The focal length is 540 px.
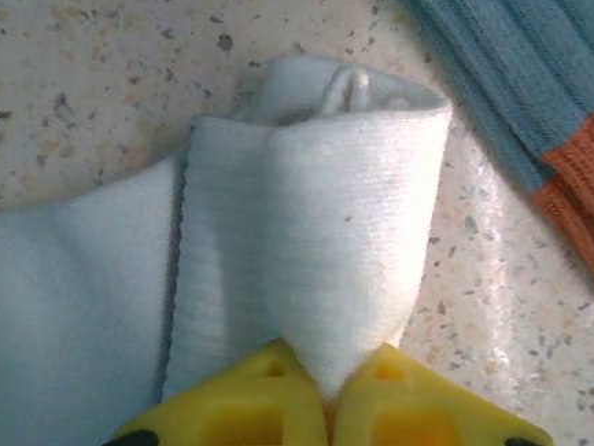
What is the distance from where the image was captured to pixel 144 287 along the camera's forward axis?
0.109m

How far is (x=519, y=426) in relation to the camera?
6.5 cm

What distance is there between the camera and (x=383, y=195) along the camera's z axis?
3.10 inches

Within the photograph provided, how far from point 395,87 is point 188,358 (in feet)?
0.203

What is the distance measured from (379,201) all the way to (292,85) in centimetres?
3.6

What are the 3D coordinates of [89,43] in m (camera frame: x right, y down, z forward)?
(-0.044, -0.038, 0.112)

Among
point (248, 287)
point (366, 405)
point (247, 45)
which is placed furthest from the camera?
point (247, 45)

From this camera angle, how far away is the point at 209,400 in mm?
73

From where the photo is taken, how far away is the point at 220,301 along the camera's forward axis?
0.098m

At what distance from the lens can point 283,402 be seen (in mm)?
73

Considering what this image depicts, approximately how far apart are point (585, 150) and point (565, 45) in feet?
0.077

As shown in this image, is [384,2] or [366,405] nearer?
[366,405]

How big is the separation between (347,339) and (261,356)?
15 millimetres

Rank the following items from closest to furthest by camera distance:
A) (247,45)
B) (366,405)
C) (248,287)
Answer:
(366,405) < (248,287) < (247,45)

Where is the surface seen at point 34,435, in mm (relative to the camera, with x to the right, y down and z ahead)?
(-51, 42, 110)

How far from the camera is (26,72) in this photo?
0.363ft

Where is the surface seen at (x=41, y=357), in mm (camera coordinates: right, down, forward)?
(-50, 26, 109)

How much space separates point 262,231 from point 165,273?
28mm

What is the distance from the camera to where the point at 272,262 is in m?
0.084

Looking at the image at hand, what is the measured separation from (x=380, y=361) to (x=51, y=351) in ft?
0.220

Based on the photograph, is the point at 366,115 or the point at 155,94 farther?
the point at 155,94

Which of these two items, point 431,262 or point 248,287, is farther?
point 431,262

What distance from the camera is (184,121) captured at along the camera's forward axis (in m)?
0.116
